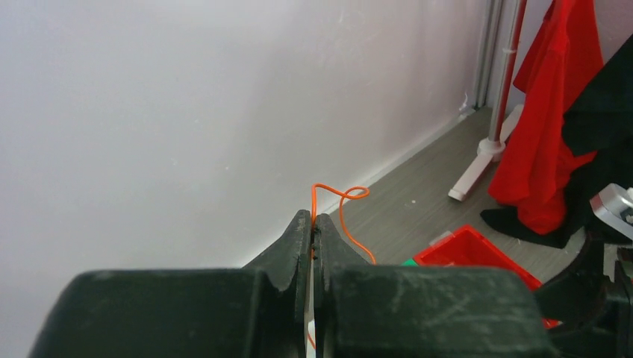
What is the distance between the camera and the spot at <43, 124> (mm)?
About 381 mm.
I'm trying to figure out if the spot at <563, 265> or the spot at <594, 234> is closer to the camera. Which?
The spot at <594, 234>.
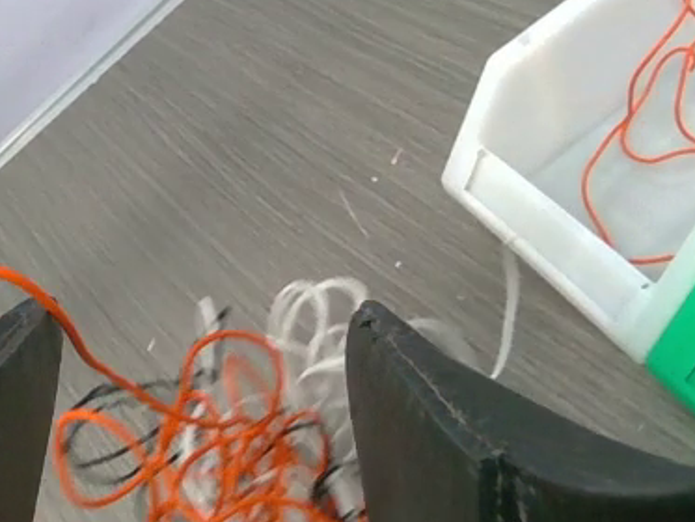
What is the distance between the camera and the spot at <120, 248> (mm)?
About 473 mm.
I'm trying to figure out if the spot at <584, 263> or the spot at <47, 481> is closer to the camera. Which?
The spot at <584, 263>.
